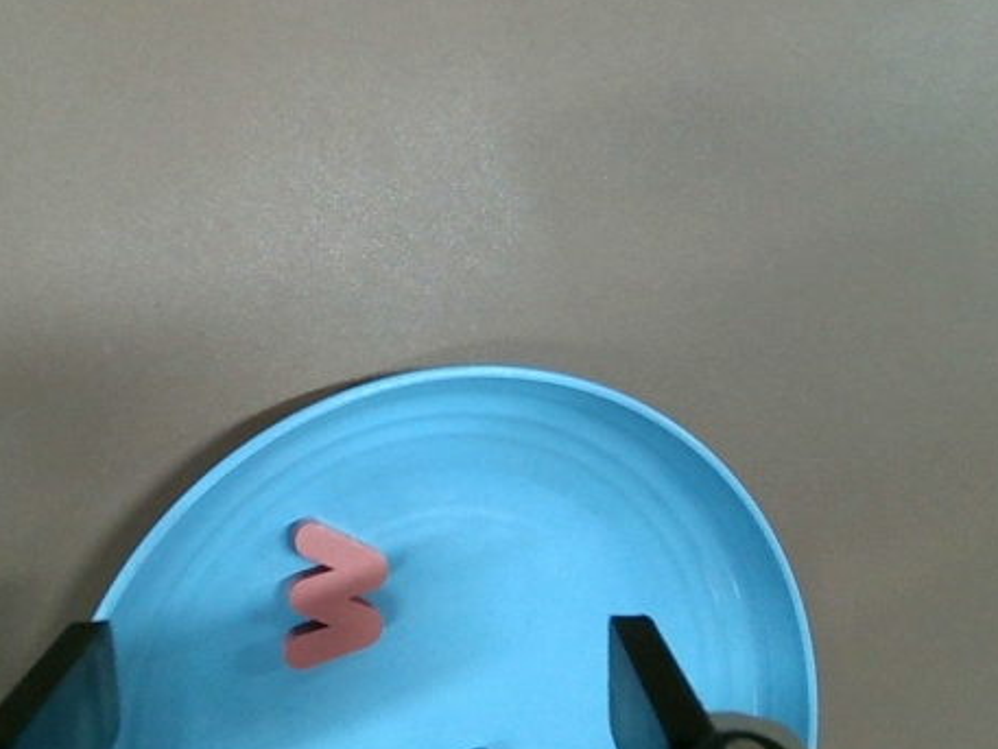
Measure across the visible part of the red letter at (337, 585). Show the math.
Real size ≈ 3.1 cm
Edge pixels: (332, 661), (342, 534)
Apparent size = √((342 − 332)² + (661 − 534)²) = 127 px
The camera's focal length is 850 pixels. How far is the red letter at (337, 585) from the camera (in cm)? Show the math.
Depth = focal length × real size ÷ apparent size = 850 × 3.1 ÷ 127 = 20.7 cm
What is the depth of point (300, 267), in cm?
21.8
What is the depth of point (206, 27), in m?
0.212
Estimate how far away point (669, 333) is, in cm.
24.7
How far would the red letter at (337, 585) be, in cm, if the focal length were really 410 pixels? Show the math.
Depth = focal length × real size ÷ apparent size = 410 × 3.1 ÷ 127 = 10.0 cm
